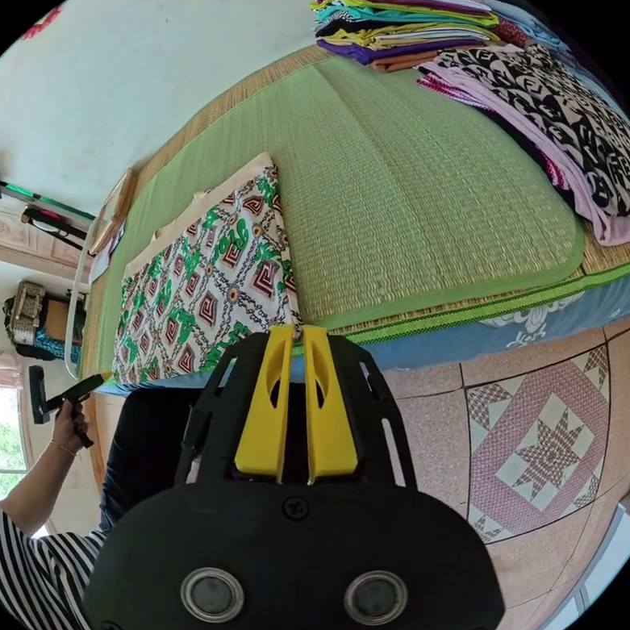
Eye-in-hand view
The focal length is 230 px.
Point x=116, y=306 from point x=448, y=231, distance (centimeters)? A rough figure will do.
93 centimeters.
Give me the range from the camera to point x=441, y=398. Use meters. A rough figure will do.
0.67 meters.
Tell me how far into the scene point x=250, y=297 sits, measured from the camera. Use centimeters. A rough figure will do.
28 centimeters.
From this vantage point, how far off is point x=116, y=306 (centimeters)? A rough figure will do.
60 centimeters.
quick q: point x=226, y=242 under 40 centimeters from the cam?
Yes.
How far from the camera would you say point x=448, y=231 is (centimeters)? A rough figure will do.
21 centimeters.
